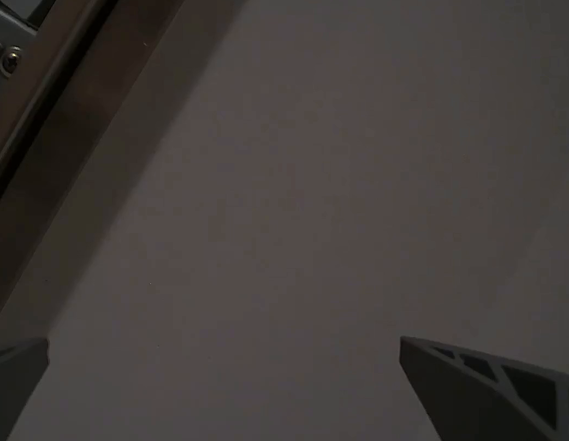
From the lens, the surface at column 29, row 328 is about 23.6 centimeters away.
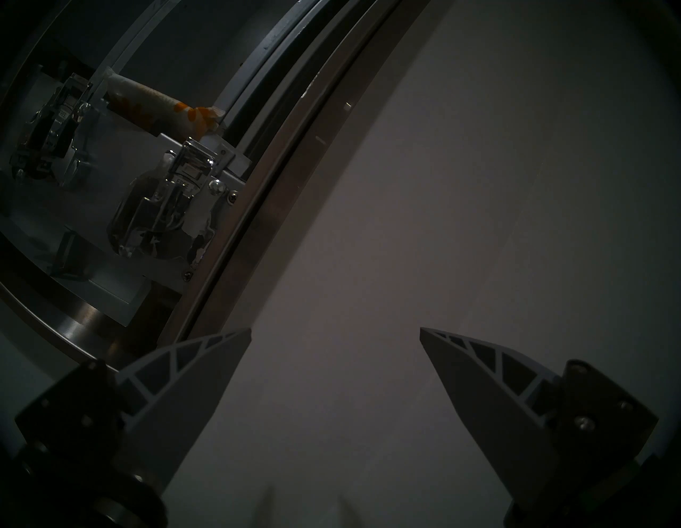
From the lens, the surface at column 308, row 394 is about 27.7 centimeters away.
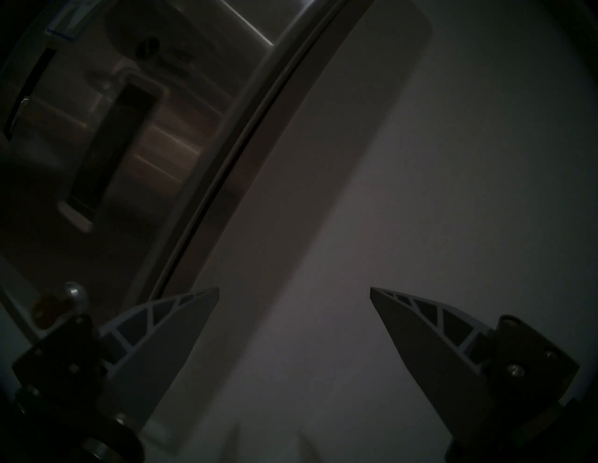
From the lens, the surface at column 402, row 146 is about 27.8 centimeters away.
